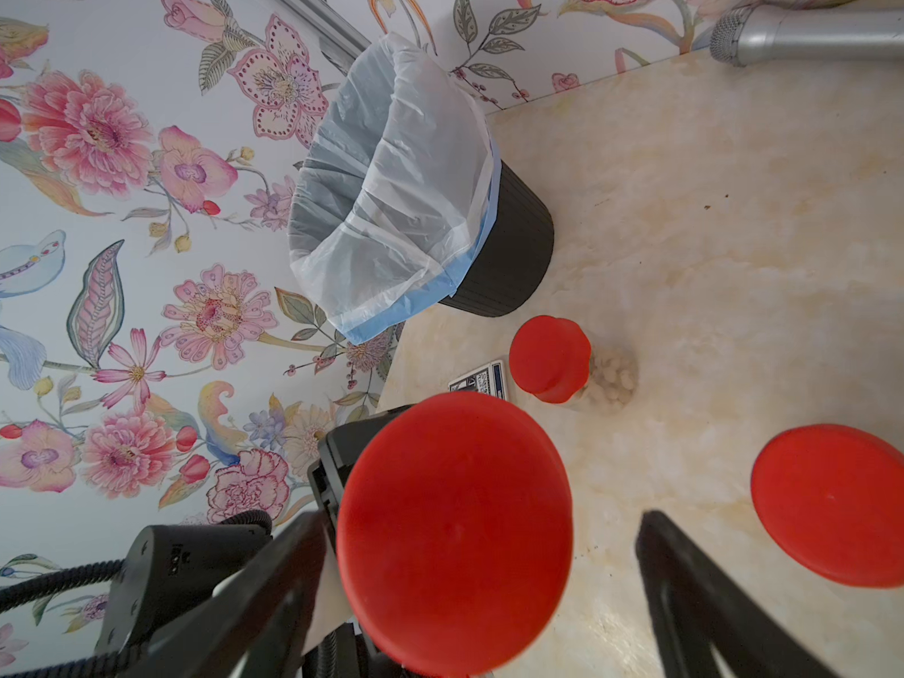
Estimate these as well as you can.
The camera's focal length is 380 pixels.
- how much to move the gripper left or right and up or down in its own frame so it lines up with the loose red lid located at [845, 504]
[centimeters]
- Right: 16.8 cm, down: 6.1 cm
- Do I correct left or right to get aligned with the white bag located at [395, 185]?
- Left
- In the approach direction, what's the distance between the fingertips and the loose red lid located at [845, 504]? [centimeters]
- 6.2 cm
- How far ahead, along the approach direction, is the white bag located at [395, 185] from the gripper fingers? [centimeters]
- 27.4 cm
